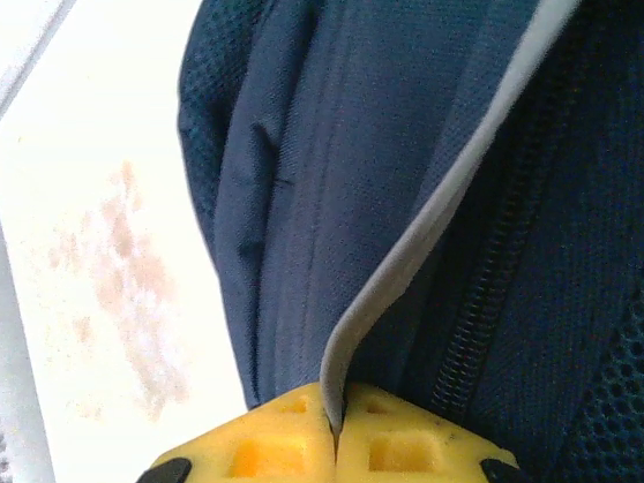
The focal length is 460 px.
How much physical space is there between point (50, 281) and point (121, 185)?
0.23 metres

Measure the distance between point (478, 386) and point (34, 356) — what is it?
666 millimetres

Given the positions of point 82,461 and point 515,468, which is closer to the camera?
point 515,468

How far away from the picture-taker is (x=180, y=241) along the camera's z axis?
0.32m

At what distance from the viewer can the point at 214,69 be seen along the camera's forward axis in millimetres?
139

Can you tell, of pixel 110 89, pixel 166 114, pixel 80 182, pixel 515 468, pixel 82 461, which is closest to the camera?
pixel 515 468

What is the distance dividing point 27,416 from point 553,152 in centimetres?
77.1

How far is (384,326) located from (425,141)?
37 mm

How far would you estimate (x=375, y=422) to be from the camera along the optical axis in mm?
74

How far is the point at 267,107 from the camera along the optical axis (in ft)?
0.40

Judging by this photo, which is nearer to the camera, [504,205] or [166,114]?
[504,205]

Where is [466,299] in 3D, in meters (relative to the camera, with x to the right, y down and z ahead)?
(0.027, 0.011, 0.083)

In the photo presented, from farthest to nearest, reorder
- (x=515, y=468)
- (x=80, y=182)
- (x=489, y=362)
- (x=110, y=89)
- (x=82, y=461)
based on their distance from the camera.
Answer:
1. (x=82, y=461)
2. (x=80, y=182)
3. (x=110, y=89)
4. (x=489, y=362)
5. (x=515, y=468)

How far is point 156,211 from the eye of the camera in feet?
1.09

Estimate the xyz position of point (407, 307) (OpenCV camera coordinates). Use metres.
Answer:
(0.017, 0.013, 0.088)

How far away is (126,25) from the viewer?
328mm

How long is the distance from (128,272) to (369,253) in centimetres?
32.9

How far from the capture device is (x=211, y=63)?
13.8 centimetres

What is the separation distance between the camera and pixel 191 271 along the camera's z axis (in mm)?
312

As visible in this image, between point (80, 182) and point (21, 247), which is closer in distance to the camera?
point (80, 182)

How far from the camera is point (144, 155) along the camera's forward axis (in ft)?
1.09

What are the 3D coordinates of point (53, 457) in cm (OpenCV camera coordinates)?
(-35.0, 28.1, 59.8)

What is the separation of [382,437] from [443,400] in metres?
0.02
